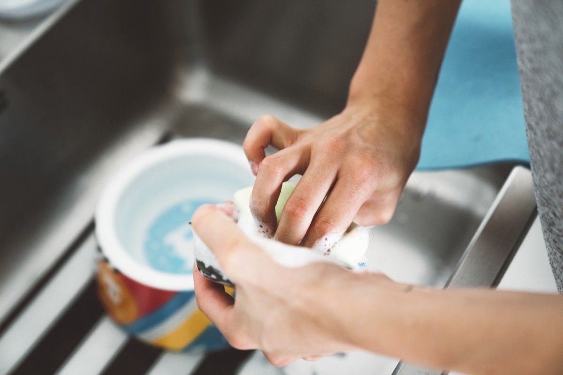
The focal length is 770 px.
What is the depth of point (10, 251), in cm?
58.8
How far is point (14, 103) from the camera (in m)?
0.54
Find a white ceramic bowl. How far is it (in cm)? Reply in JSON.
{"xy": [163, 205], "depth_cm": 62.7}
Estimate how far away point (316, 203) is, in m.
0.37
